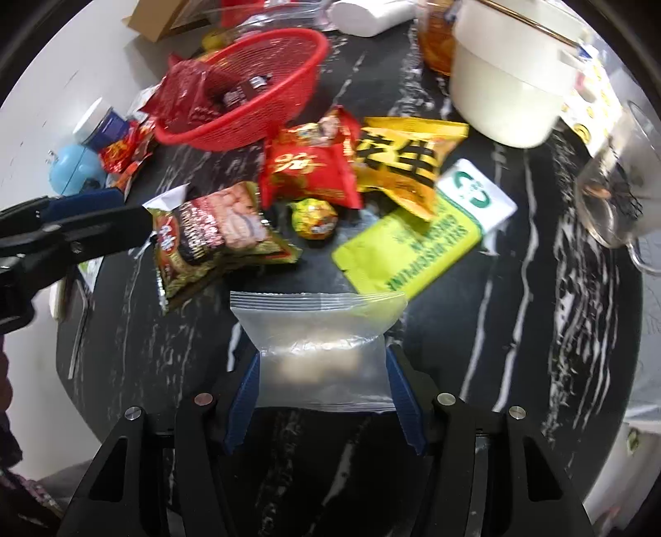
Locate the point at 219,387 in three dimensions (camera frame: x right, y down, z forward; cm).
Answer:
(-3.8, 3.8, 8.1)

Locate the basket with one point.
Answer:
(313, 49)

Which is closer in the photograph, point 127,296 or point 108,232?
point 108,232

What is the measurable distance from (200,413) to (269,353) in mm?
66

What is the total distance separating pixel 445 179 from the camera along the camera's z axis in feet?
0.490

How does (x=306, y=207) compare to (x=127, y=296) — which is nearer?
(x=306, y=207)

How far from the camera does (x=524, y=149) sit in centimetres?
14.8

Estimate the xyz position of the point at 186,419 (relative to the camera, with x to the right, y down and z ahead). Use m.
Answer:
(-0.043, 0.042, 0.062)

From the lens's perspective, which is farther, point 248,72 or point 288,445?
point 248,72

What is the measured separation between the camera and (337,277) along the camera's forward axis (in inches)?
6.34

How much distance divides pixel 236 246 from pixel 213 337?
7.8cm

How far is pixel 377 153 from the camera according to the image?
14.1cm

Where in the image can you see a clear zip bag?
(320, 351)

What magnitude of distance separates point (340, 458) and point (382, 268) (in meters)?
0.125

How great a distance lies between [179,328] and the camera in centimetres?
18.1

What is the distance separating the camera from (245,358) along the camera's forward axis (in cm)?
10.1

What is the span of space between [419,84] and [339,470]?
33.3 cm

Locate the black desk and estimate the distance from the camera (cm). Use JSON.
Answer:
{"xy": [537, 289], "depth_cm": 12.9}

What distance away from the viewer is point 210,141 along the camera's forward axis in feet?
0.533

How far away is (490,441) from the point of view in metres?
0.058
